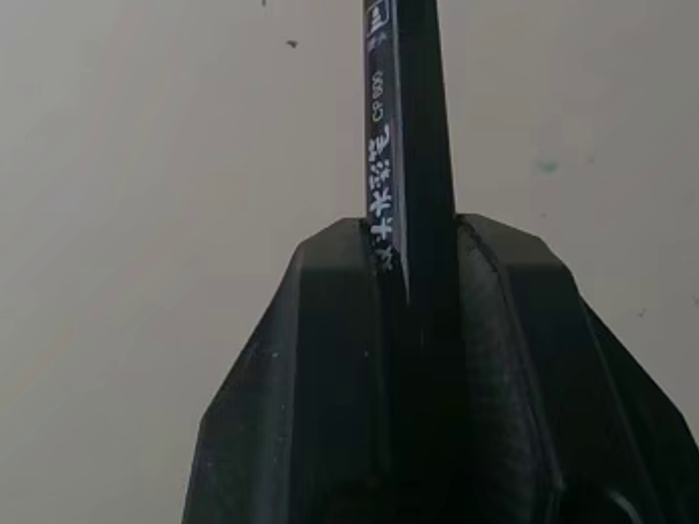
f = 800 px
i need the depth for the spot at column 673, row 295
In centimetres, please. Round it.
17 centimetres

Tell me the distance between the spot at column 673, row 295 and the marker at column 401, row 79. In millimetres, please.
100 millimetres

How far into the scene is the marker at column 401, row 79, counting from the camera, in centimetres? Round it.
10 centimetres

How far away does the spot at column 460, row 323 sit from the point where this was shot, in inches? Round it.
3 inches

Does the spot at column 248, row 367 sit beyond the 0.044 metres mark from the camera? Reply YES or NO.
YES

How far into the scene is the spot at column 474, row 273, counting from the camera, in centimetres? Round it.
8 centimetres

